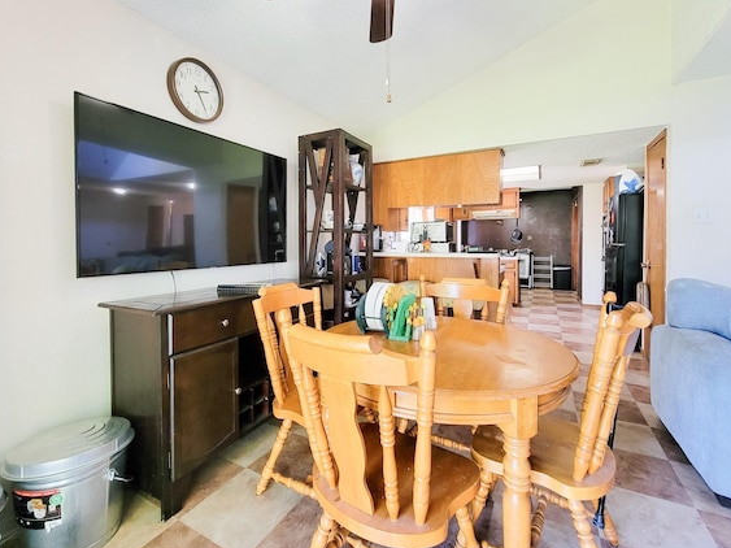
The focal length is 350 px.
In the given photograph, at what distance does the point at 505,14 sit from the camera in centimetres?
270

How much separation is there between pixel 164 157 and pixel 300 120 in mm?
1531

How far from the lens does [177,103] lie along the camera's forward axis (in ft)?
6.40

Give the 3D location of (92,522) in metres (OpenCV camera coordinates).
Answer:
(-1.04, 0.94, 1.32)

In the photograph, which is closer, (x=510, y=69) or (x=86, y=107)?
(x=86, y=107)

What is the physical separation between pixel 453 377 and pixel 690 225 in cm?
295

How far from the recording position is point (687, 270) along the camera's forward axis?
113 inches

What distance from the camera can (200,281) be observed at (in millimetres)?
2160

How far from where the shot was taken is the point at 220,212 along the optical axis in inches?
84.2

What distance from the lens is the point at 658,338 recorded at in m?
2.21

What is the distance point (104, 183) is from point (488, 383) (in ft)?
5.85

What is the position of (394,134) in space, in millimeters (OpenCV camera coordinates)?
(316, -1607, 3938)

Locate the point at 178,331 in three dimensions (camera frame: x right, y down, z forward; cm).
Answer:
(-82, 25, 150)

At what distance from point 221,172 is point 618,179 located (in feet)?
14.5

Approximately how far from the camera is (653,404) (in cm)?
233

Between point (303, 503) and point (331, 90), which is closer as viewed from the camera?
point (303, 503)

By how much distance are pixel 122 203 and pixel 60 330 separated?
639mm

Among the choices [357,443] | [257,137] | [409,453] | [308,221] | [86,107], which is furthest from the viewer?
[308,221]

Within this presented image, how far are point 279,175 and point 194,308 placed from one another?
1.42m

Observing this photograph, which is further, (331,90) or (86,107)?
(331,90)

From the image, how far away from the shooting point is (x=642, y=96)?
288 centimetres

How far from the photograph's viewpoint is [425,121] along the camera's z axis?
3759 mm

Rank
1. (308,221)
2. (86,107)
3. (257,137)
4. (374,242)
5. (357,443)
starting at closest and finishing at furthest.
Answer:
(357,443) → (86,107) → (257,137) → (308,221) → (374,242)
